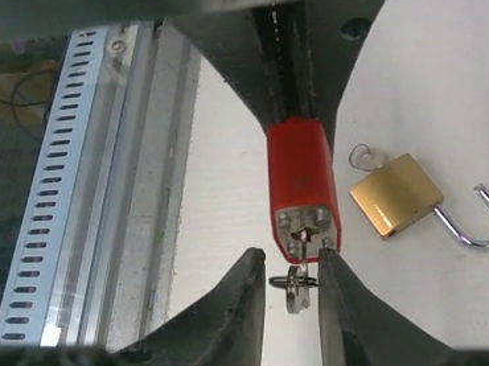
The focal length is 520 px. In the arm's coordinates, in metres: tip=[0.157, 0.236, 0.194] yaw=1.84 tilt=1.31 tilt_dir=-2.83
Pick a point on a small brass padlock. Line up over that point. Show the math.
Small brass padlock: at (395, 194)
Where the gripper would land: (291, 260)
Gap right in the image ≈ 0.038 m
Gap up in the image ≈ 0.092 m
Image right, in the arm's axes = (cos(yaw), sin(yaw)) = (cos(1.84), sin(1.84)) = (-0.266, 0.964)
Image up, in the arm's axes = (-sin(yaw), cos(yaw)) = (-0.964, -0.266)
Move = gap right · image right + gap up · image up = 0.038 · (-0.266, 0.964) + 0.092 · (-0.964, -0.266) = (-0.099, 0.012) m
Target = tip + move = (0.157, 0.236) + (-0.099, 0.012) = (0.058, 0.248) m
Length of the move = √((-0.099)² + 0.012²) = 0.100 m
Lined up before the move (within 0.02 m)? 0.100 ≥ 0.02, so no
